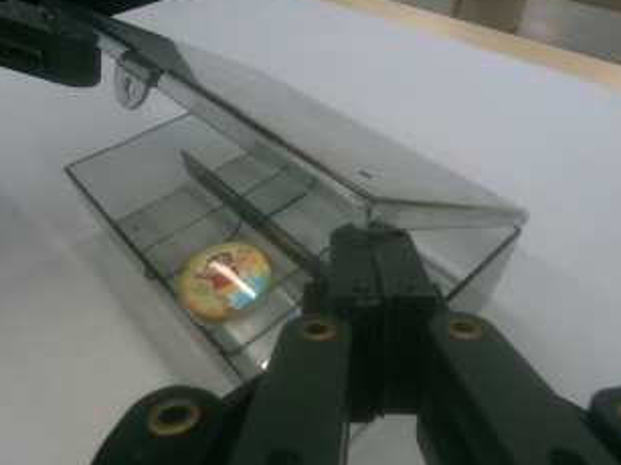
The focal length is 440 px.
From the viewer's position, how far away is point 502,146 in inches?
11.63

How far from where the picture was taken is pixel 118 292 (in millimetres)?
225

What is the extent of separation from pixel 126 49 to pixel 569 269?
0.756ft

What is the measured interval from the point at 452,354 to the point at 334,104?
305 mm

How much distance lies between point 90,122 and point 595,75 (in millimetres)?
444

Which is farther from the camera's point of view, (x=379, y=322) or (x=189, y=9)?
(x=189, y=9)

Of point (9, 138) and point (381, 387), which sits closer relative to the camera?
point (381, 387)

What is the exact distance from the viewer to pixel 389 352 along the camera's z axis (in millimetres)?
74

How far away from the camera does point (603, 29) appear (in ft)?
6.585

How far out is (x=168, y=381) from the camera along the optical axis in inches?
7.53

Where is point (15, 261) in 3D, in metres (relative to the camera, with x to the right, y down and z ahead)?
(-0.160, 0.016, 0.244)

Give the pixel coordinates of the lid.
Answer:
(304, 116)

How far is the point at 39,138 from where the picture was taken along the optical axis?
0.326 metres

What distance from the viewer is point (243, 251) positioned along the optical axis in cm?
22.7

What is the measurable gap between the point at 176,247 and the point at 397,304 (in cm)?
18.8

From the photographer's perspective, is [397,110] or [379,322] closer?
[379,322]

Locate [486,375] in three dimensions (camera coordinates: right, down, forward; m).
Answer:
(0.023, 0.019, 0.056)

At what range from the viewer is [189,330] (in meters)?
0.208
